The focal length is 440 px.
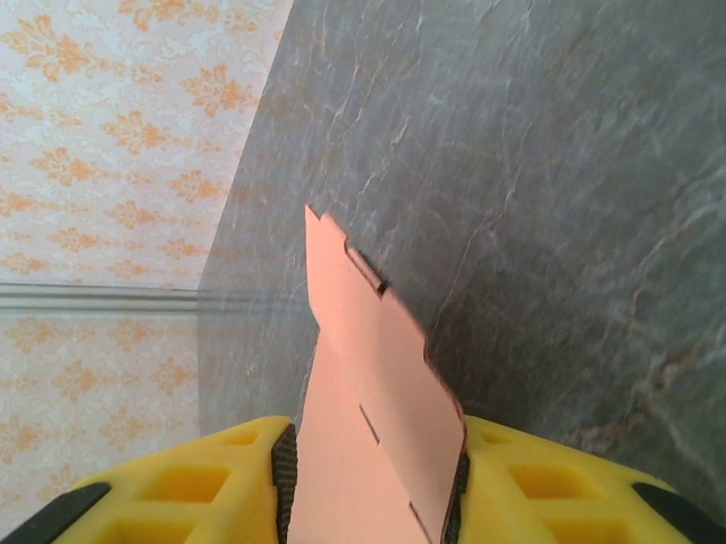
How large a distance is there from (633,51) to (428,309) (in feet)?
0.309

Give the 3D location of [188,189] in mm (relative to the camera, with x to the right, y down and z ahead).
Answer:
(-203, -89, 503)

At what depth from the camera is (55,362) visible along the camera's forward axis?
2.036 ft

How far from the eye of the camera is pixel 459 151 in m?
0.146

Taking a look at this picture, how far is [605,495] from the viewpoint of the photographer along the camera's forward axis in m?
0.061

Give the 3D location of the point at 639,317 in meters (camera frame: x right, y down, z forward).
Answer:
(0.057, 0.010, 0.092)

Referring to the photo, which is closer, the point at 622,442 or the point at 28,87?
the point at 622,442

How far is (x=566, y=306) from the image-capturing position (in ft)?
0.352

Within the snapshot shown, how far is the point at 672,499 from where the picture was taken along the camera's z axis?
0.195 ft

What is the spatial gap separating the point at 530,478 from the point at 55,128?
1.580ft

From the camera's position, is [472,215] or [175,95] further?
[175,95]

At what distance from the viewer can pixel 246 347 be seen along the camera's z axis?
38.7 cm

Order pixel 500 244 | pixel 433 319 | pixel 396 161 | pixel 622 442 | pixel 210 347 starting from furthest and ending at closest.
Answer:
pixel 210 347 > pixel 396 161 > pixel 433 319 > pixel 500 244 > pixel 622 442

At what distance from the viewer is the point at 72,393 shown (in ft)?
2.008

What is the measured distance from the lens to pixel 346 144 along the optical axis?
8.85 inches

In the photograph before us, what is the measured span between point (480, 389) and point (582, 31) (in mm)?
99

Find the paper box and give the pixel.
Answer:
(369, 374)

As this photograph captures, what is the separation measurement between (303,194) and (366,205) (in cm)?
8.8
